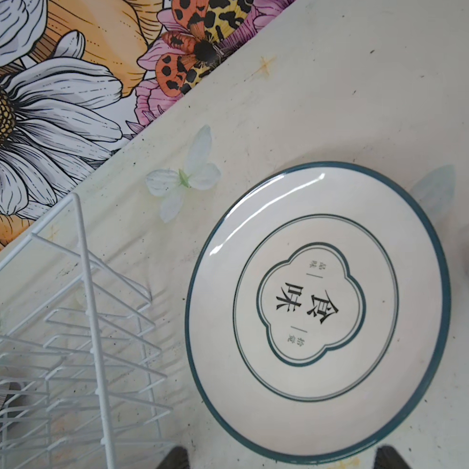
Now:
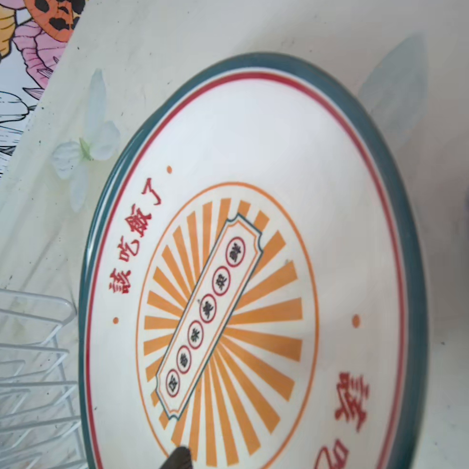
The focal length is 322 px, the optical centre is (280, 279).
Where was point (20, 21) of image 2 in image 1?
[146, 77]
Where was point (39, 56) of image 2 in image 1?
[148, 102]
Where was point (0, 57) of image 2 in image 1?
[120, 97]
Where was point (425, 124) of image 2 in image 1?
[452, 213]
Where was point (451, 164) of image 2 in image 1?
[466, 237]
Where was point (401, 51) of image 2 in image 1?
[440, 171]
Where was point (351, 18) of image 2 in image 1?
[411, 146]
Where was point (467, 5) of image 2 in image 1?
out of view
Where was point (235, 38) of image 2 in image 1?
[329, 135]
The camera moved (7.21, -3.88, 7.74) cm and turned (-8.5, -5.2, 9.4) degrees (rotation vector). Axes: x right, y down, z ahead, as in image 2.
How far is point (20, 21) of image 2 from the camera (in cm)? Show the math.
Same point in image 1: (146, 77)
Lens distortion: small, but non-square pixels can throw off triangulation
Estimated depth: about 30.6 cm
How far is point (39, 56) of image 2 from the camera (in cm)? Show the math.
Same point in image 1: (148, 102)
Lens distortion: small, but non-square pixels can throw off triangulation
Estimated depth: about 33.6 cm
